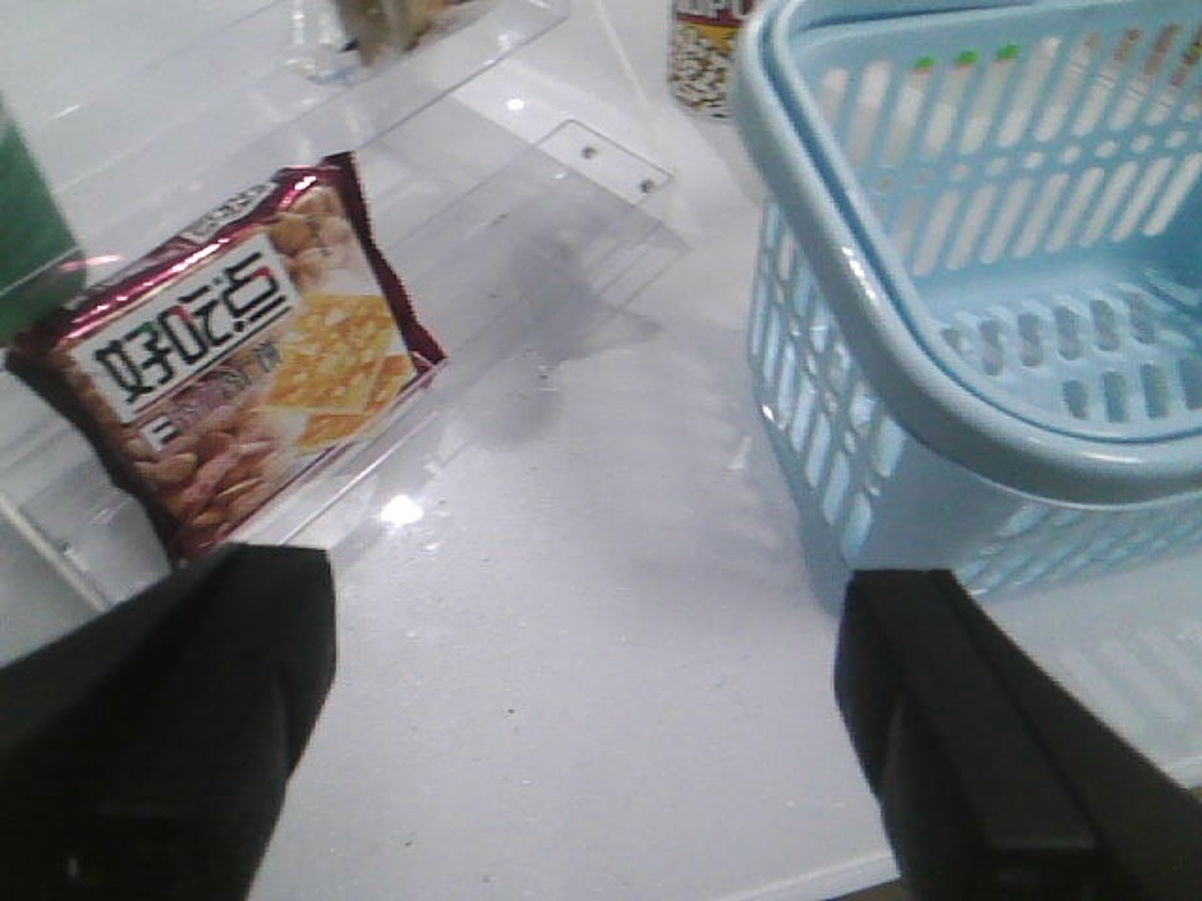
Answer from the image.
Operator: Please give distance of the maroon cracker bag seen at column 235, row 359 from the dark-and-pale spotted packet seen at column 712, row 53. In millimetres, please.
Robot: 346 millimetres
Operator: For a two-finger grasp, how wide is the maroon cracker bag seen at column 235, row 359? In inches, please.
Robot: 5 inches
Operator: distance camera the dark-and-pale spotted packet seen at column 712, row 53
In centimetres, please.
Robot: 55 centimetres
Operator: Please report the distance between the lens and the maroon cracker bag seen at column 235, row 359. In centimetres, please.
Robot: 36 centimetres
